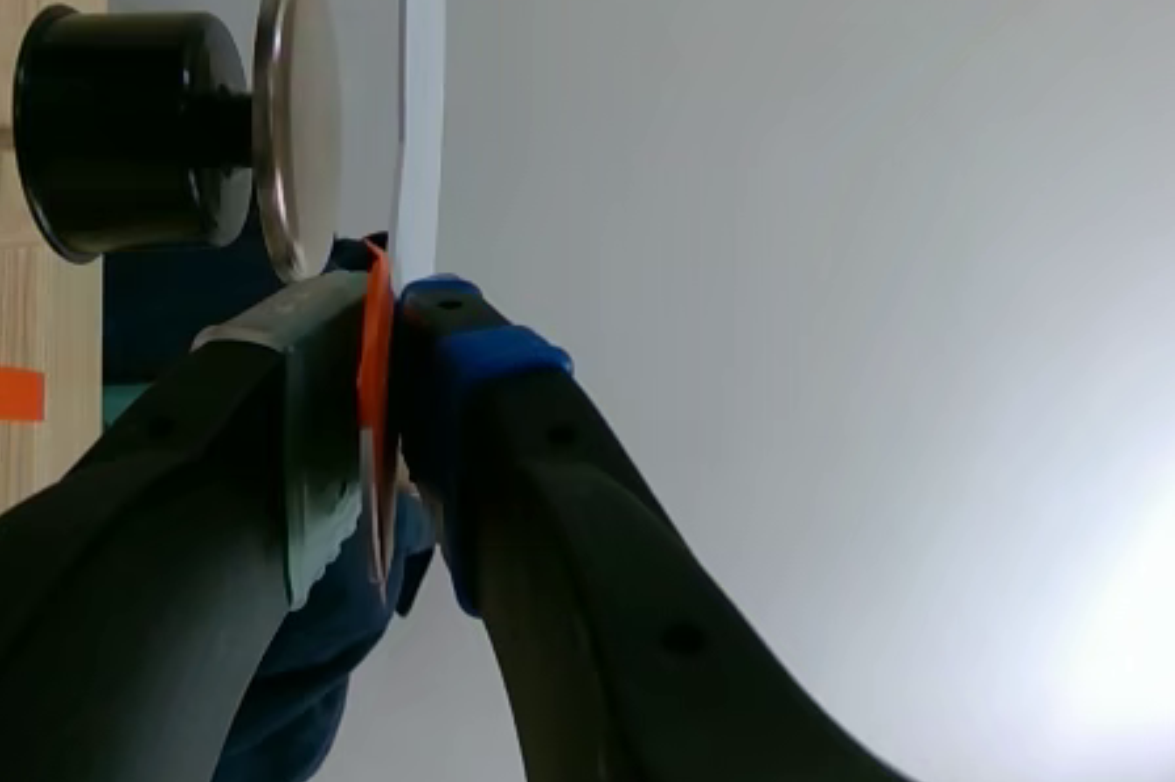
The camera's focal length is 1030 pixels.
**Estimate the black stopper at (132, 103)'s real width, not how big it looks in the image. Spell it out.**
three centimetres

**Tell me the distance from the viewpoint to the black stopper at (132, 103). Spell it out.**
fourteen centimetres

